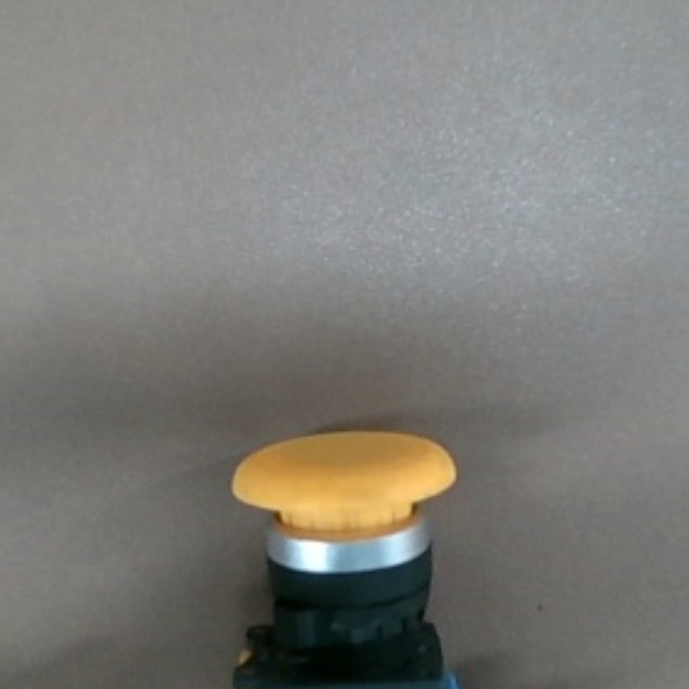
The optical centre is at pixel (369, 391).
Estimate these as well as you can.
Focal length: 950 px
Determine the 3D coordinates of the yellow button in the camera frame, defined as x right, y down, z forward, and express them in centimetres.

-0.6, 1.6, 16.6

